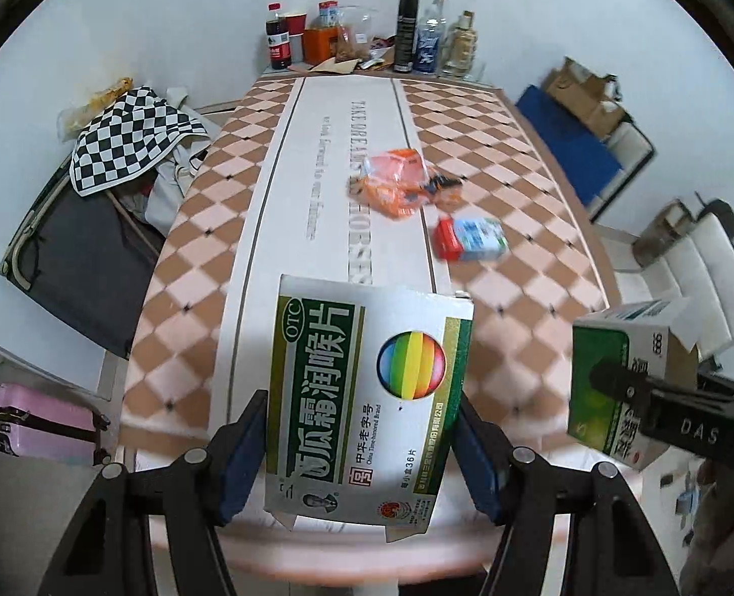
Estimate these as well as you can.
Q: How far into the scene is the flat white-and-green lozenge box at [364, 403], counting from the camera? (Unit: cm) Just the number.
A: 9.0
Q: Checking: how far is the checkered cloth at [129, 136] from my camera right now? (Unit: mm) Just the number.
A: 659
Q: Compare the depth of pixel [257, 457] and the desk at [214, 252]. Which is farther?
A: desk at [214, 252]
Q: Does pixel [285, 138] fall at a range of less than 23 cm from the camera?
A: No.
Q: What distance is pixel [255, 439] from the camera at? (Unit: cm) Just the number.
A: 8.4
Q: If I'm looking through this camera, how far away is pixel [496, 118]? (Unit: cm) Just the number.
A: 58.8
